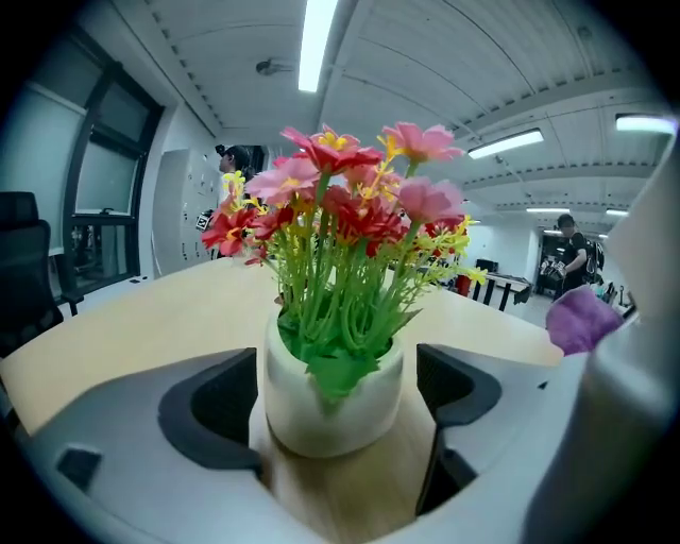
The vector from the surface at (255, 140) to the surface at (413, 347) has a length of three hundred seventy-eight centimetres.
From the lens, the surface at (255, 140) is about two hundred thirty-four centimetres away.
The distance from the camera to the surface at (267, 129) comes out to two hundred twenty-four centimetres.
